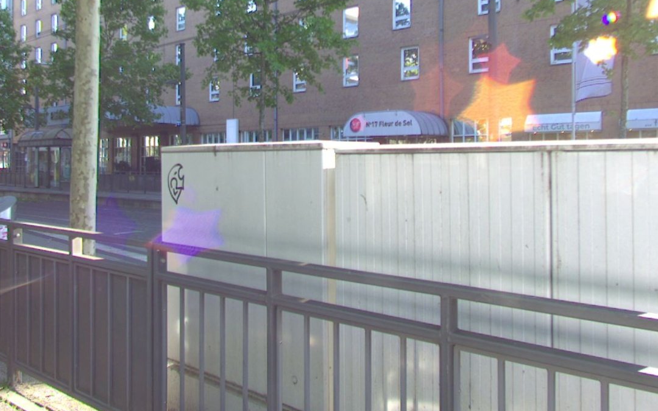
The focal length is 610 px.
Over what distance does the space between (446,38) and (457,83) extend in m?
2.38

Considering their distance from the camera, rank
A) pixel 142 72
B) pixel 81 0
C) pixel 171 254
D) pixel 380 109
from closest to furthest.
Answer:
pixel 81 0
pixel 171 254
pixel 142 72
pixel 380 109

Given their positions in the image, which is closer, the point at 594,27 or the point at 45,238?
the point at 45,238

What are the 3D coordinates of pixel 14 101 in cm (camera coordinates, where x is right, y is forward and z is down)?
(-2147, 3932, -682)

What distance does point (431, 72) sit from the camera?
31653 millimetres

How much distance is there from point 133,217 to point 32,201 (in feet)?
35.0

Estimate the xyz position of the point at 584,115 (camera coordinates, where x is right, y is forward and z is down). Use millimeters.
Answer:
(10941, 27226, -3805)

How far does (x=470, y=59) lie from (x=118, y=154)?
31.8m

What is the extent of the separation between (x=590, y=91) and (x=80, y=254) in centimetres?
1911

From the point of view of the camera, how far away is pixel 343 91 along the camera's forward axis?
115 ft

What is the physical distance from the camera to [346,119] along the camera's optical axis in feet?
115

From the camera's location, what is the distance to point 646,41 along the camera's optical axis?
12531mm

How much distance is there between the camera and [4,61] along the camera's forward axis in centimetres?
3671

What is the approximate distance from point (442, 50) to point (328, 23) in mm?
13476

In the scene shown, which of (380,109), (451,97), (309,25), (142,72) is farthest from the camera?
(380,109)

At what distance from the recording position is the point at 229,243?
1264 cm

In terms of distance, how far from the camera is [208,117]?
4239cm

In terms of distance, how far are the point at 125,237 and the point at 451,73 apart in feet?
71.8

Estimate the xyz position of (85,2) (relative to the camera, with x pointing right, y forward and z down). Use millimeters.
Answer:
(-1677, 3951, -1351)

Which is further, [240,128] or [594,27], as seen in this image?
[240,128]

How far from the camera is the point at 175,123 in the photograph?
79.5ft

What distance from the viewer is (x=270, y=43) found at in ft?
64.3

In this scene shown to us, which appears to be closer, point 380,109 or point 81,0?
point 81,0
